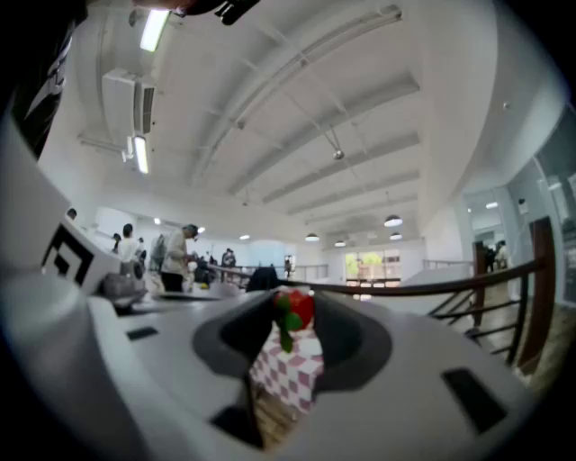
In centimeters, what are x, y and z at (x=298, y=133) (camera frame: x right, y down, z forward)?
(13.6, -189.9, 244.2)

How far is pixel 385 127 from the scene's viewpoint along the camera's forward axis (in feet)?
6.583

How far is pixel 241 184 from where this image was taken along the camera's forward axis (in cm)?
391.3

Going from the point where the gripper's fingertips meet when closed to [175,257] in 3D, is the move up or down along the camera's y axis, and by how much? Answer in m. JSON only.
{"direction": "down", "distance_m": 0.356}

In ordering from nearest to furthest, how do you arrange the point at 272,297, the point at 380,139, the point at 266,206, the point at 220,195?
the point at 272,297, the point at 380,139, the point at 220,195, the point at 266,206

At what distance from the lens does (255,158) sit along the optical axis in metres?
3.062

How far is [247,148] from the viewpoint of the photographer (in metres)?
2.688

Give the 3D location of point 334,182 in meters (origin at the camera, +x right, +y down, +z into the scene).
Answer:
(1.330, -1.387, 4.002)

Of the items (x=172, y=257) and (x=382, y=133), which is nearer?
(x=172, y=257)

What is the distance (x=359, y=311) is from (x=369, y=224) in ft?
21.550

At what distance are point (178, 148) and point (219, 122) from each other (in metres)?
1.249

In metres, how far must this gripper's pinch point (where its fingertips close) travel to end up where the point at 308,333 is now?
0.891

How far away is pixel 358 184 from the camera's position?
399.8cm

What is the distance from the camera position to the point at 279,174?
3.739m

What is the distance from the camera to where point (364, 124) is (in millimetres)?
2035

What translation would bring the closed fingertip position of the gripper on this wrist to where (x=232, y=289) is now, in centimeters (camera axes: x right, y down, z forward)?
(-88.3, 89.3, 173.3)

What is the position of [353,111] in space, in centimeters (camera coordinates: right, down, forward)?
(99.9, -187.9, 168.8)

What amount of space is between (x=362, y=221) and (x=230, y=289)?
5850mm

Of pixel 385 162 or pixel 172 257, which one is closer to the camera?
pixel 172 257

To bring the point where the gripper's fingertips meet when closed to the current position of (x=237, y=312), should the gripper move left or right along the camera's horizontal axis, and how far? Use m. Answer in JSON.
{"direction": "left", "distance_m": 0.024}

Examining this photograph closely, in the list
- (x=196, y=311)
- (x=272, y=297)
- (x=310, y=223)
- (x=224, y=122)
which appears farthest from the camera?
(x=310, y=223)

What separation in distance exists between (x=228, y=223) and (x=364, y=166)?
4500 mm

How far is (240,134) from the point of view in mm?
2307

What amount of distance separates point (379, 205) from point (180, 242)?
5.820m

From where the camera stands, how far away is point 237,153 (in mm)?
2794

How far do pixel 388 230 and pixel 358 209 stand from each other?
1764 mm

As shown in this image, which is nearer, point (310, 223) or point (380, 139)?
point (380, 139)
